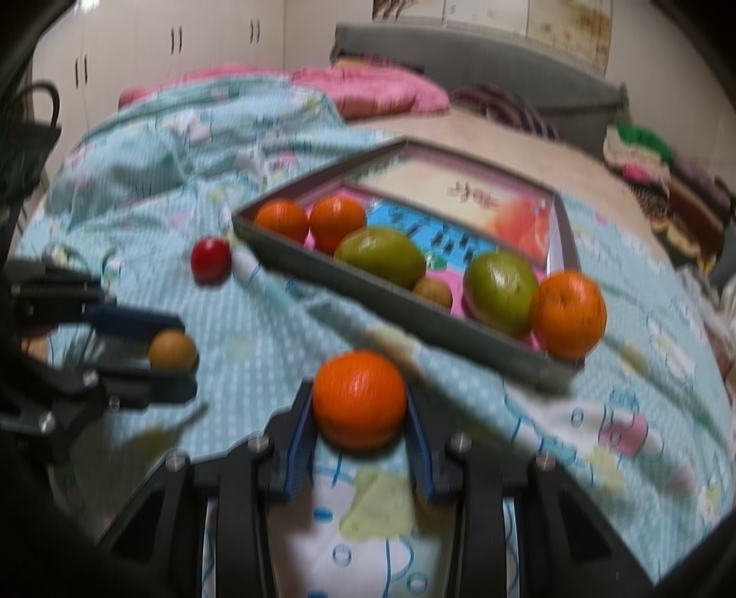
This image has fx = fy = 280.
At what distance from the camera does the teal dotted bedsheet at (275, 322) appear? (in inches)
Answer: 5.6
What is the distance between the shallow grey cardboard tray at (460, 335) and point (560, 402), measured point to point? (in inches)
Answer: 2.5
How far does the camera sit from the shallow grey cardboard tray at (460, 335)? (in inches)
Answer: 4.8
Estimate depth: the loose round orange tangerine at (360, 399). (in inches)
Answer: 3.8
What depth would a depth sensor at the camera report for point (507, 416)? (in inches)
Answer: 3.8
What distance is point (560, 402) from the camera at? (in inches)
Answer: 4.4
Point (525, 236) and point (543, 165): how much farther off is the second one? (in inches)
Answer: 11.8
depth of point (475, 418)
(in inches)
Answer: 4.0
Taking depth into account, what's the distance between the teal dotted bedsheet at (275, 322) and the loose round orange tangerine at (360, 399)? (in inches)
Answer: 2.7
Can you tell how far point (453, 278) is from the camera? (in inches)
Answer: 7.2
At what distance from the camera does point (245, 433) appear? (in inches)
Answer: 4.2
